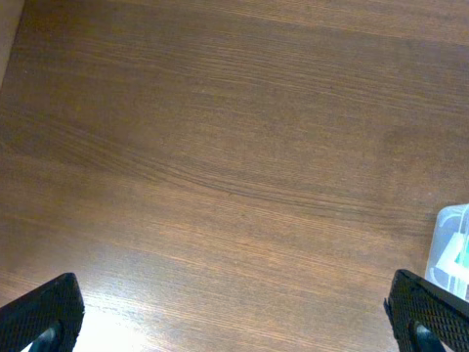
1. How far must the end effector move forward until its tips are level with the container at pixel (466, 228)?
20.9 centimeters.
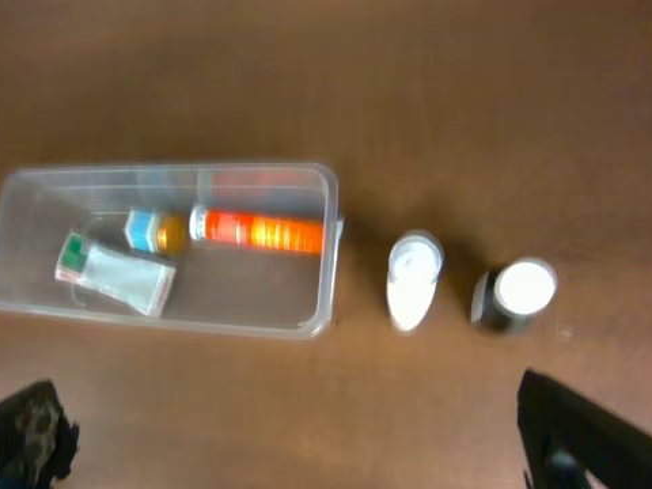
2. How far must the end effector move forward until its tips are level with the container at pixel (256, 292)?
29.6 centimeters.
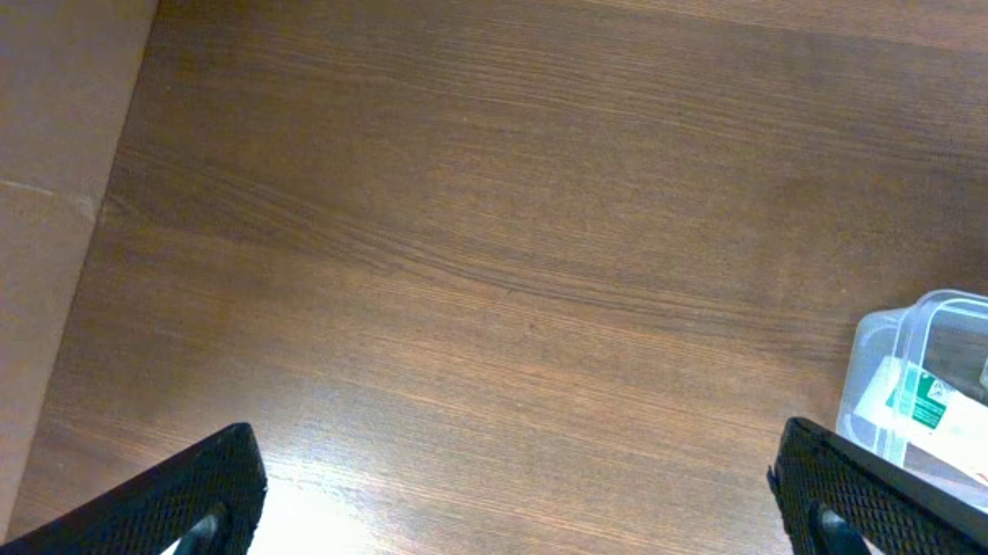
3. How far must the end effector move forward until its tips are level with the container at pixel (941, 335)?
27.0 centimeters.
